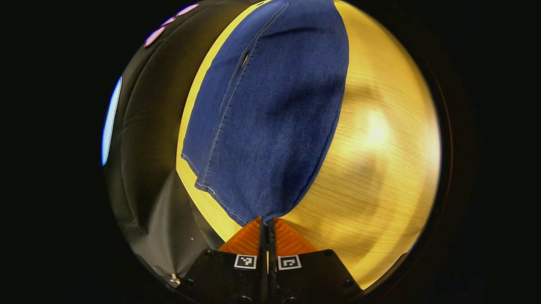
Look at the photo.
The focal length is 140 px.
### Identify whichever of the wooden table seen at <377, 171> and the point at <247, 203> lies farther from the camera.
the point at <247, 203>

